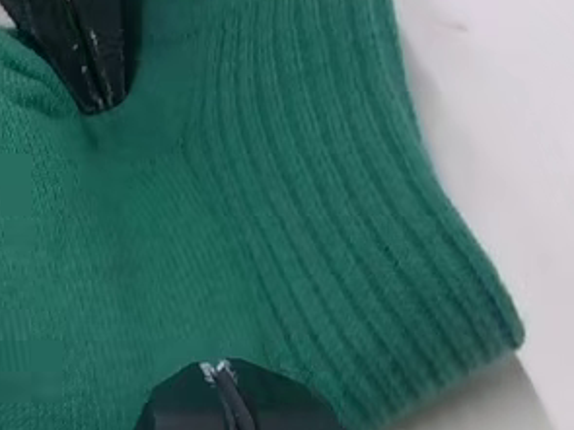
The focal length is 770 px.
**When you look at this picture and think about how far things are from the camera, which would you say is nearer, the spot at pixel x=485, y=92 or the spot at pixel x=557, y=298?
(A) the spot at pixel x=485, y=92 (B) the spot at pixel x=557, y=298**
B

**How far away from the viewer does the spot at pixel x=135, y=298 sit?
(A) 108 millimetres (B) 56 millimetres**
A

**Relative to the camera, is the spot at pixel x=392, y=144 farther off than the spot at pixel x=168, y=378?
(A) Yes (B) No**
A

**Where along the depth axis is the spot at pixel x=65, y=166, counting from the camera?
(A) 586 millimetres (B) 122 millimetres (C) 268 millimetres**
B

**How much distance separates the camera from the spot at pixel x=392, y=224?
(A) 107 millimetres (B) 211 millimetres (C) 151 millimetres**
A

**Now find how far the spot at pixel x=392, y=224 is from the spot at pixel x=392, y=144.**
15 millimetres

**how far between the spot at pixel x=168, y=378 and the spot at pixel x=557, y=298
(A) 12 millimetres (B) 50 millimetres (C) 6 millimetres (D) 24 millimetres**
B

